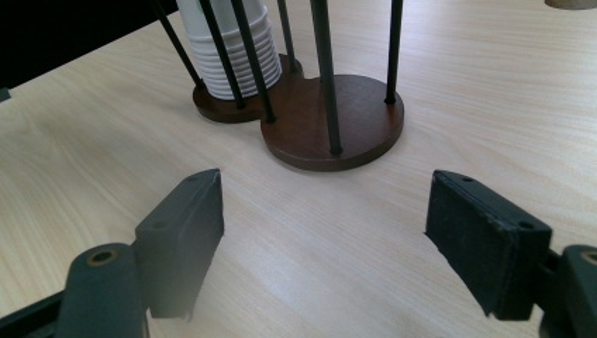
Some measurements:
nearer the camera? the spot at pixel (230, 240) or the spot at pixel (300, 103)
The spot at pixel (230, 240), by the look of it.
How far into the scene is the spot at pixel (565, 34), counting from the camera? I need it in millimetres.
268 mm from the camera.
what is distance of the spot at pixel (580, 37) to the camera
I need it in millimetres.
It's 262 mm away.
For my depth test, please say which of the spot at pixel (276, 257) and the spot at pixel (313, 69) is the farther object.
The spot at pixel (313, 69), by depth.
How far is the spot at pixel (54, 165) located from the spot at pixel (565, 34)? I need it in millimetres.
Around 464 mm.
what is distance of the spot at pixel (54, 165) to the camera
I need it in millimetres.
Looks like 267 mm.
